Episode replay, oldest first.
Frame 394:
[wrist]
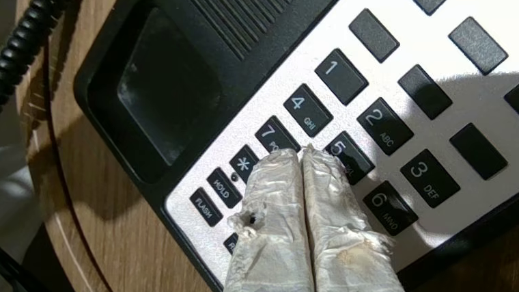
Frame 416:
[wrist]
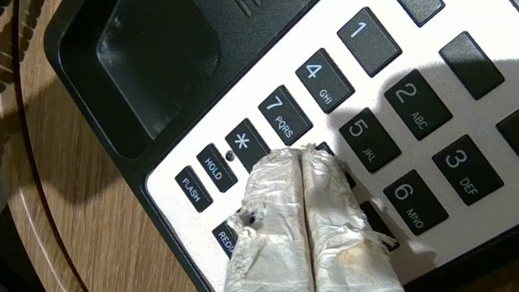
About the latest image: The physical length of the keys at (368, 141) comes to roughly 1.5 cm.
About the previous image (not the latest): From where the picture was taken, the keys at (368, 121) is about 12.9 cm away.
